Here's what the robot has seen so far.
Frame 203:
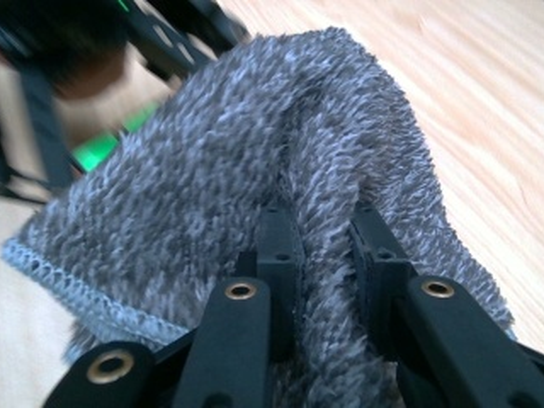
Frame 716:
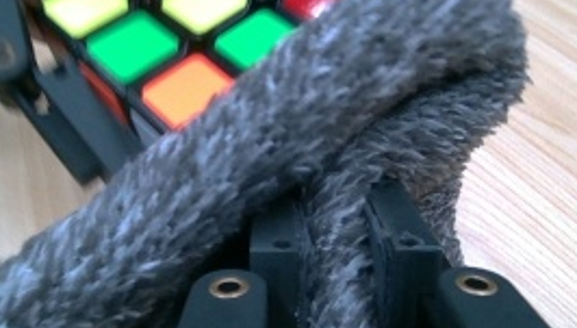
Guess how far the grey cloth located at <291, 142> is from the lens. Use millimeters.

Around 80 mm.

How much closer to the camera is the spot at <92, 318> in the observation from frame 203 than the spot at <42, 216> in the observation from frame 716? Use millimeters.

138 mm.

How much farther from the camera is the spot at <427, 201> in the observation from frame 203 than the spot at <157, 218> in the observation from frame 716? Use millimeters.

42 mm.

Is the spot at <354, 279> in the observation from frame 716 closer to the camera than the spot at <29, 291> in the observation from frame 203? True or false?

True.

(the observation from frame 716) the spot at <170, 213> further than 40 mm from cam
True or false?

True.

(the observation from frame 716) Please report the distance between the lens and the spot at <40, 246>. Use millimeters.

Around 73 mm.

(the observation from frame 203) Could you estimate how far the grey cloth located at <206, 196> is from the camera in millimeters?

Around 96 mm.

